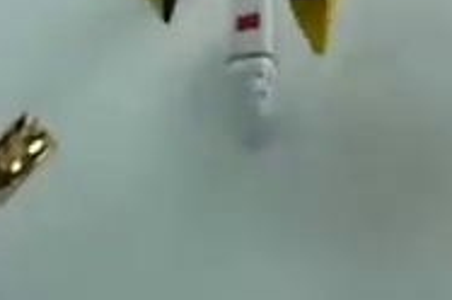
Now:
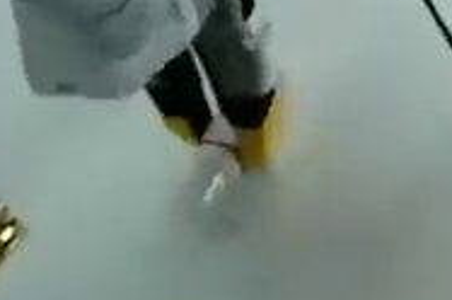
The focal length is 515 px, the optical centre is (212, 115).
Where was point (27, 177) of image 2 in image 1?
[59, 89]
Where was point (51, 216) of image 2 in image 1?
[82, 129]
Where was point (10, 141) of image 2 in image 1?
[42, 54]
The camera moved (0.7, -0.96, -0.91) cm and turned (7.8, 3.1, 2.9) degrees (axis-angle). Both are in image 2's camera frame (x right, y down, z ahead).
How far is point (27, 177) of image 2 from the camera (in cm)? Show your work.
In image 1: (59, 89)
Lens distortion: too large to triangulate
Estimated depth: about 39.3 cm
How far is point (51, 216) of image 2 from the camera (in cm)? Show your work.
In image 1: (82, 129)
Lens distortion: too large to triangulate
Estimated depth: about 35.0 cm
